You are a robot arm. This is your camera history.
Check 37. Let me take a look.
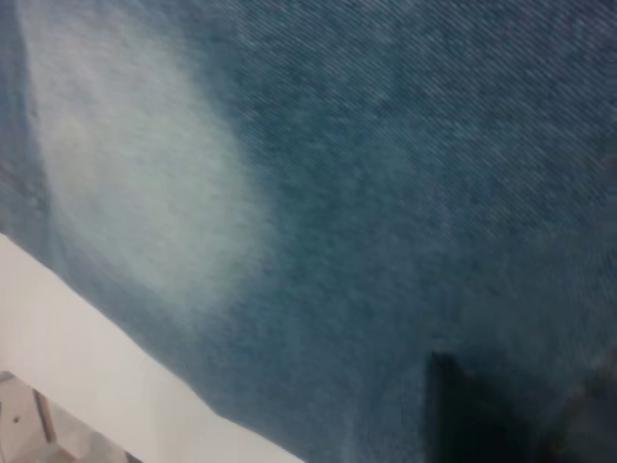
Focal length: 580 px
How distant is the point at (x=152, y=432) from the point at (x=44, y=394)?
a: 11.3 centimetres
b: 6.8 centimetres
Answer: a
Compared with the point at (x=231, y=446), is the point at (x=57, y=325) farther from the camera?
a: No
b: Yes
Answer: b
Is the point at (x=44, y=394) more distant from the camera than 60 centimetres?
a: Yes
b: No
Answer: b
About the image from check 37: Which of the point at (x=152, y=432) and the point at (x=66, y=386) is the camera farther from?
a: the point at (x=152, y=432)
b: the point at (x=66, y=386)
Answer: b
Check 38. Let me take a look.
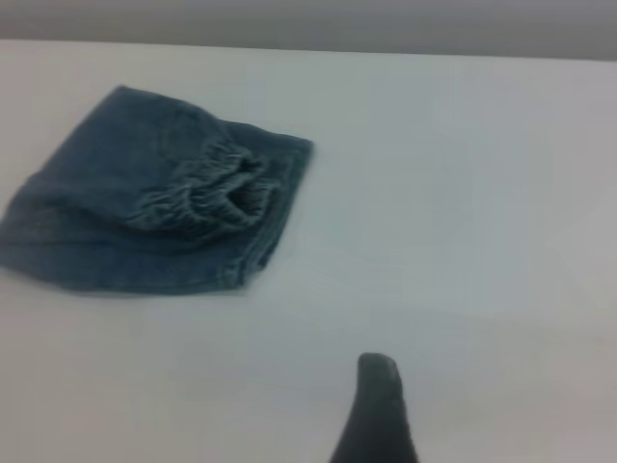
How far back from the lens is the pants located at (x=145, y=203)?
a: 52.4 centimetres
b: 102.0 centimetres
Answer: a
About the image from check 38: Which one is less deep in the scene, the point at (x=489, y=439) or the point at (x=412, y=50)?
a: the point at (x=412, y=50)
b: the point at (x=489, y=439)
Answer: b
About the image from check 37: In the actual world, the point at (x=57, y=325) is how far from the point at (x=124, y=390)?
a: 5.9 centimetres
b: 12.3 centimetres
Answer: a
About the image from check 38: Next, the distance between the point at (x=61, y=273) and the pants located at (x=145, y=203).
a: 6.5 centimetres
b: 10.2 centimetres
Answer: b
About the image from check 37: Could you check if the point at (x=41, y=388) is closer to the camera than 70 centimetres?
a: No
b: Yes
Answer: b
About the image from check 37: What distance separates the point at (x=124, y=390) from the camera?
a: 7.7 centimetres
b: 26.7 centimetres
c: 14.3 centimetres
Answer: b
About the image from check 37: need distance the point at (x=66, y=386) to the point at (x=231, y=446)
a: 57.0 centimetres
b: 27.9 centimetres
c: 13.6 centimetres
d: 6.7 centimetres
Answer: c
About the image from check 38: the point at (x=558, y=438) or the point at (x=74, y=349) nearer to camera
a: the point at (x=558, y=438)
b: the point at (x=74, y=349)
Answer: a
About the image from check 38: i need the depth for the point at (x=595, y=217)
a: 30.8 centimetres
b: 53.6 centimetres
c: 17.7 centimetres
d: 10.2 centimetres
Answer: b
